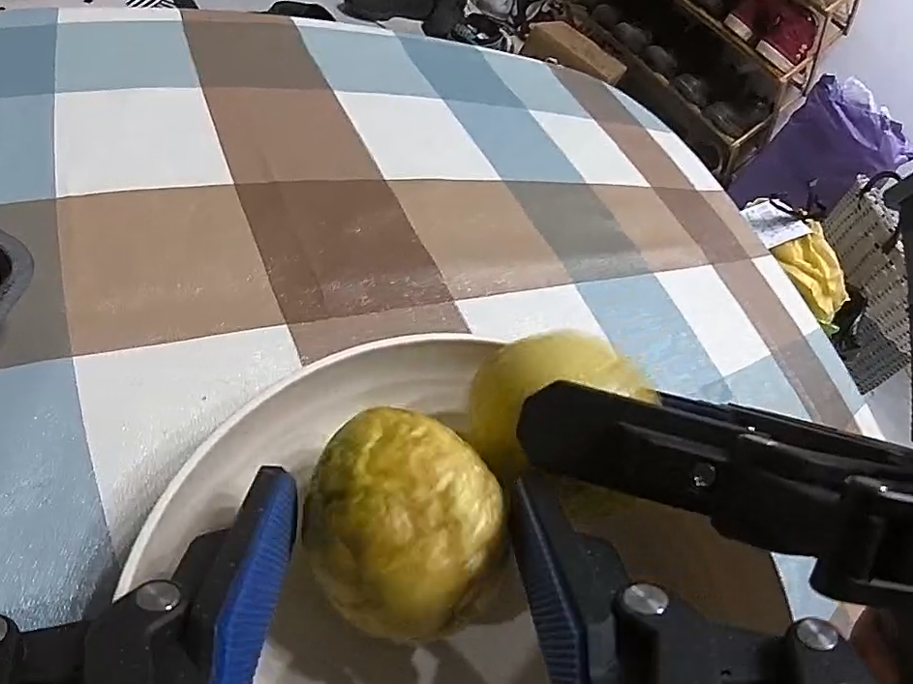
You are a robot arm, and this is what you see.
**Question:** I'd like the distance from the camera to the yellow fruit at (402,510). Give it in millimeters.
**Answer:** 101 millimeters.

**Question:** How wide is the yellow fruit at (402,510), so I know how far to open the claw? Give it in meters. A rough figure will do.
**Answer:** 0.04 meters.

